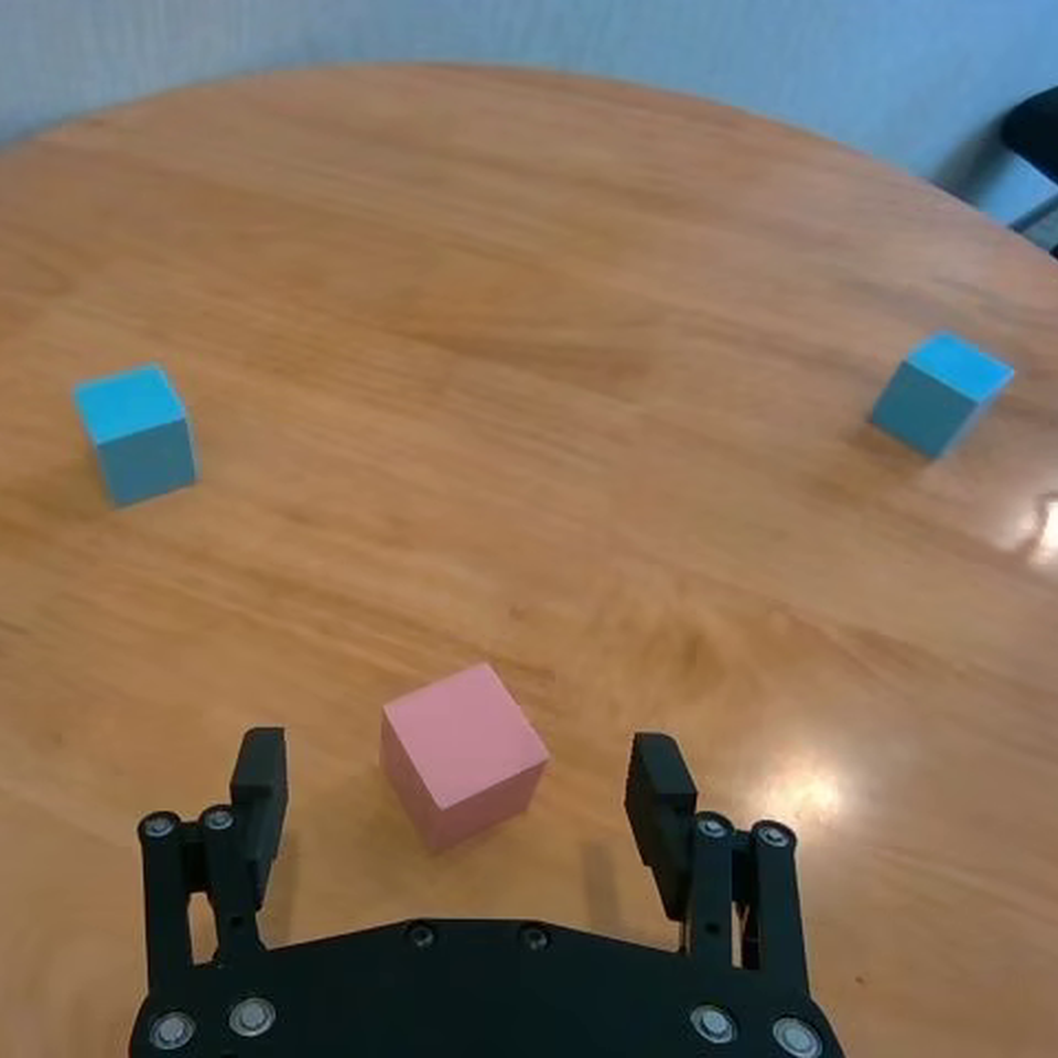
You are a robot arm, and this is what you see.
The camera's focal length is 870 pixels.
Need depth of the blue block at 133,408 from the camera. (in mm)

279mm

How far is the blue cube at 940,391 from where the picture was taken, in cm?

31.3cm

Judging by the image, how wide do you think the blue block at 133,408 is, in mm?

29mm

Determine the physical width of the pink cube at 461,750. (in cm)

3.8cm

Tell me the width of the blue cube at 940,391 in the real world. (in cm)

3.2cm

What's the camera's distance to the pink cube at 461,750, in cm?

20.6cm

